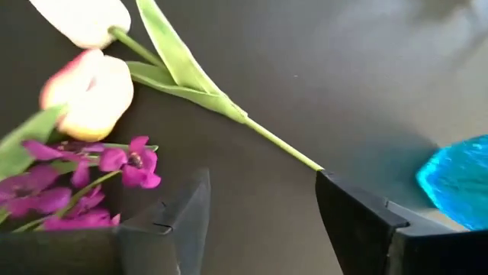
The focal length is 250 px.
(1) If the robot clears objects from right to left in the image, which does it pick first, the tulip stem at pixel x=281, y=143 or the tulip buds at pixel x=87, y=90?
Solution: the tulip stem
(2) If you crop this photo a little at a time from the top edge, which of the blue vase at pixel x=457, y=179 or the tulip buds at pixel x=87, y=90 gets cut off first?
Solution: the tulip buds
(3) To line the blue vase at pixel x=457, y=179 up vertically with the tulip stem at pixel x=281, y=143 in the picture, must the blue vase at pixel x=457, y=179 slide to the right?
Solution: no
(4) In a Cartesian frame with y pointing up over the image, would subtracting the y of the blue vase at pixel x=457, y=179 from the y of the tulip buds at pixel x=87, y=90 give a negative or positive number?
Solution: positive
(5) Suppose the picture is mirrored left-to-right. Is the blue vase at pixel x=457, y=179 then to the left or right of the tulip buds at pixel x=87, y=90?
Solution: left
